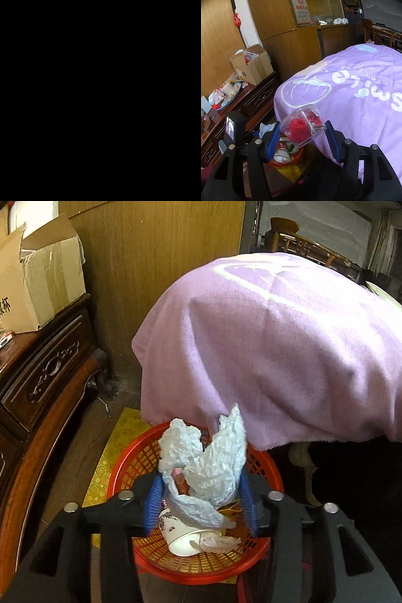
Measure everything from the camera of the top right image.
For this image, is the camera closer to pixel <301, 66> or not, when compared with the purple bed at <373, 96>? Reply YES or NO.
NO
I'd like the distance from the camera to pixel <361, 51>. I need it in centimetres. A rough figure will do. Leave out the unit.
41
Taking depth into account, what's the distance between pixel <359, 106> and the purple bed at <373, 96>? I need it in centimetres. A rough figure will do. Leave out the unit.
6
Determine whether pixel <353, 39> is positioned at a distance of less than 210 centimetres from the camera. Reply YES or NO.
YES
